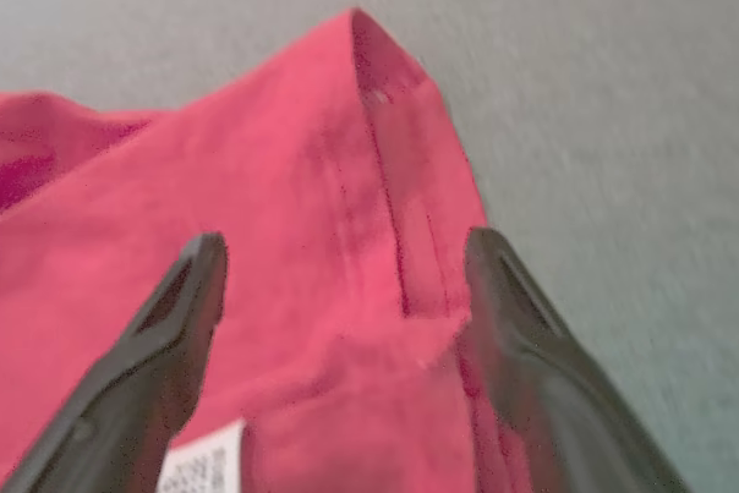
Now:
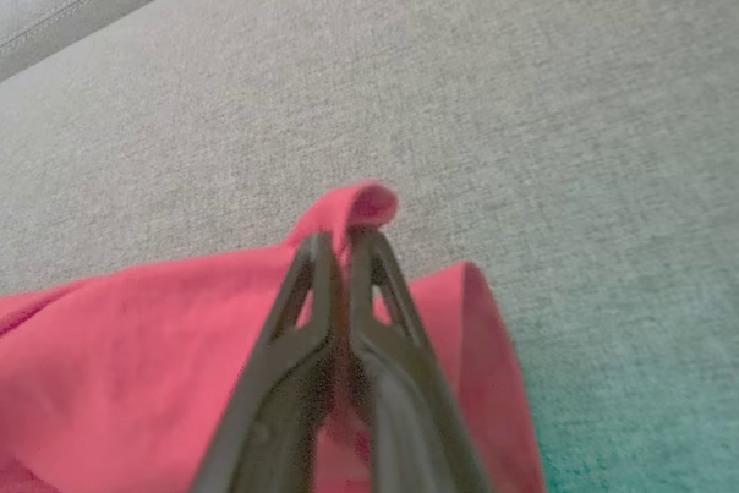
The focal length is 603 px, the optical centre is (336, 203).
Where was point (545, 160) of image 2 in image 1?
[428, 39]
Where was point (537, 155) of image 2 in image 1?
[424, 37]
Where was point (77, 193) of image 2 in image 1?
[74, 56]
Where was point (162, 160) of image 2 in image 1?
[151, 36]
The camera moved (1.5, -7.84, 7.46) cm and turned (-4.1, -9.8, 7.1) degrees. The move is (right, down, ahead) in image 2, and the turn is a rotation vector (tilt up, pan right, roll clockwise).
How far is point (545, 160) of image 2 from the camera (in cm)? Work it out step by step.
Match in image 1: (428, 39)
Lens distortion: small
With the camera's turn undone = (428, 39) rotated by (4.1, 9.8, -7.1) degrees = (515, -33)
Parallax in y = -33 - 160 = -193 px
Pixels from centre = -33 - 203 = -236 px
Depth = (focal length × move down - pixels from centre × move ahead) / parallax = (603 × (-7.84) - (-236) × 7.46) / (-193) = (-4727.52 - (-1760.56)) / (-193) = -2966.96 / (-193) = 15.4 cm
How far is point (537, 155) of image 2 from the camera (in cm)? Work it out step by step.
Match in image 1: (424, 37)
Lens distortion: small
With the camera's turn undone = (424, 37) rotated by (4.1, 9.8, -7.1) degrees = (511, -35)
Parallax in y = -35 - 155 = -190 px
Pixels from centre = -35 - 203 = -238 px
Depth = (focal length × move down - pixels from centre × move ahead) / parallax = (603 × (-7.84) - (-238) × 7.46) / (-190) = (-4727.52 - (-1775.48)) / (-190) = -2952.04 / (-190) = 15.5 cm
